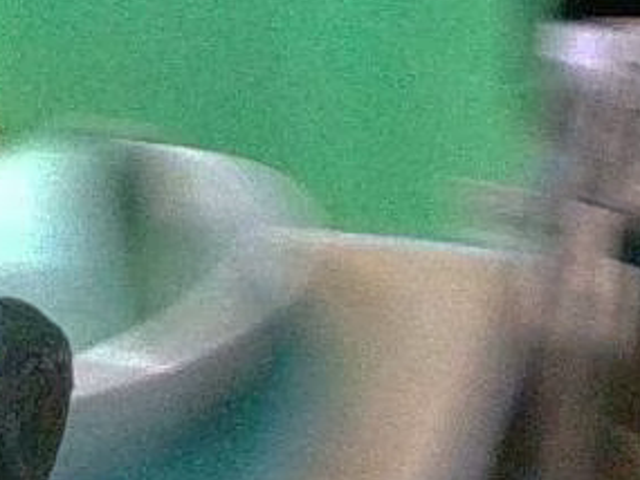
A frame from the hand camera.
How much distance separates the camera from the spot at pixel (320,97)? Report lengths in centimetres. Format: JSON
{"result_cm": 36.0}
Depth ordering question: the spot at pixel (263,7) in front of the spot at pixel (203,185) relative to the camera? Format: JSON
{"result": false}
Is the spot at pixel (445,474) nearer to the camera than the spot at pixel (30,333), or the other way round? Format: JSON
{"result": "spot at pixel (30,333)"}
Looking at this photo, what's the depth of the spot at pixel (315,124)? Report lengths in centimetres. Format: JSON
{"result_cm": 36.6}
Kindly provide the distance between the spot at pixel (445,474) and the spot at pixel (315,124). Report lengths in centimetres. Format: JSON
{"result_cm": 16.2}
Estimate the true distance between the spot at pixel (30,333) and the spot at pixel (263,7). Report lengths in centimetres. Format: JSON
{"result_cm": 27.9}
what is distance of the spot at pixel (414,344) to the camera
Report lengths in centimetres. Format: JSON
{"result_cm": 31.8}
